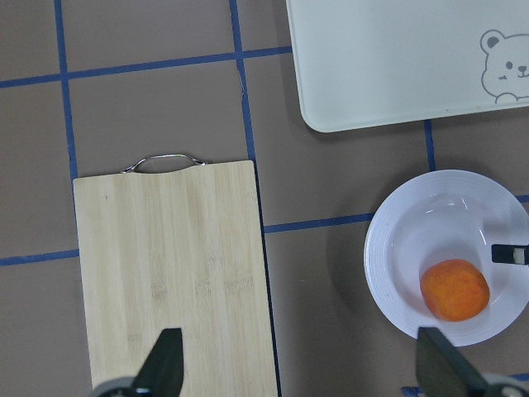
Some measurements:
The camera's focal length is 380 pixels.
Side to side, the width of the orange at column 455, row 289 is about 7 centimeters.
